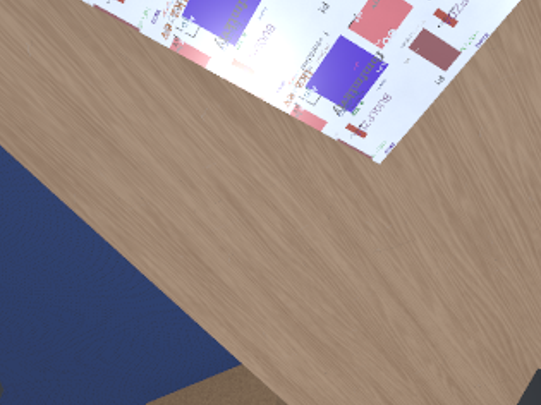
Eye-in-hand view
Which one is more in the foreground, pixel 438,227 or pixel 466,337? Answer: Pixel 438,227.
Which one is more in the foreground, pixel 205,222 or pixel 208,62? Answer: Pixel 208,62.
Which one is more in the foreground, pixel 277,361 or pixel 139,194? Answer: Pixel 139,194.
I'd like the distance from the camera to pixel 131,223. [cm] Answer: 47.7 centimeters.
